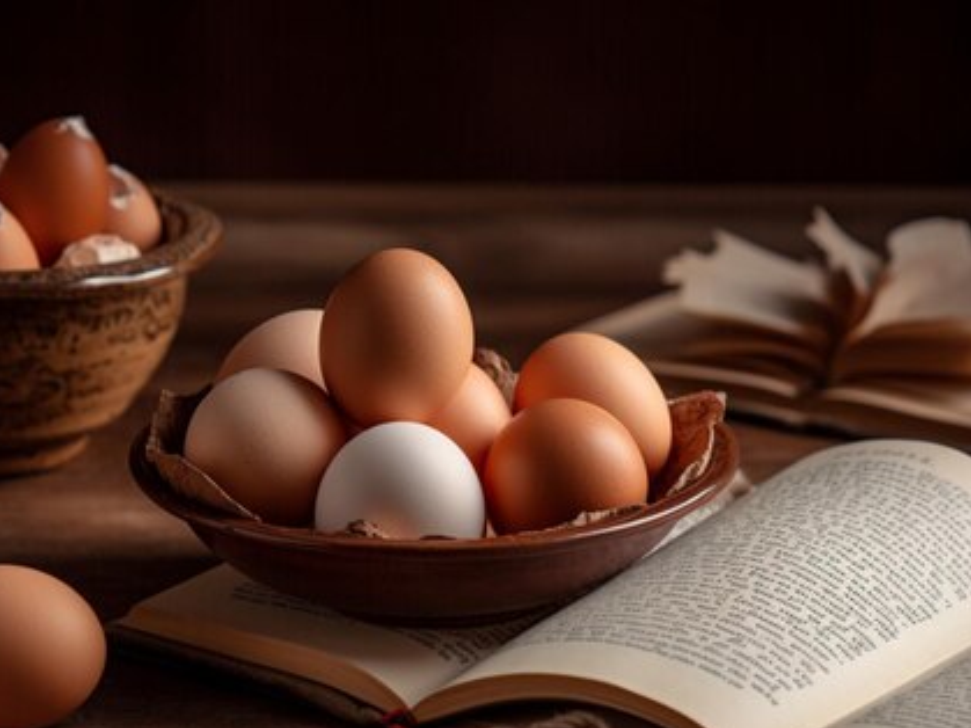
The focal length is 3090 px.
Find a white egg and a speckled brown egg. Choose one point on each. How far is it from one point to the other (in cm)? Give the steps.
White egg: at (402, 485), depth: about 87.5 cm
Speckled brown egg: at (395, 339), depth: about 90.2 cm
Difference across the image: about 4.2 cm
Depth difference = 90.2 - 87.5 = 2.7 cm
Total distance = sqrt(difference across the image^2 + depth difference^2) = sqrt(4.2^2 + 2.7^2) = 5.0 cm
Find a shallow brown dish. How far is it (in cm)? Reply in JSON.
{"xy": [455, 562], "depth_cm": 86.3}
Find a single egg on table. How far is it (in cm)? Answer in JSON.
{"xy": [1, 650], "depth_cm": 83.9}
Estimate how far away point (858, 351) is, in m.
1.18
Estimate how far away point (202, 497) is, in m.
0.89
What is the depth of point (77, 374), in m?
1.07
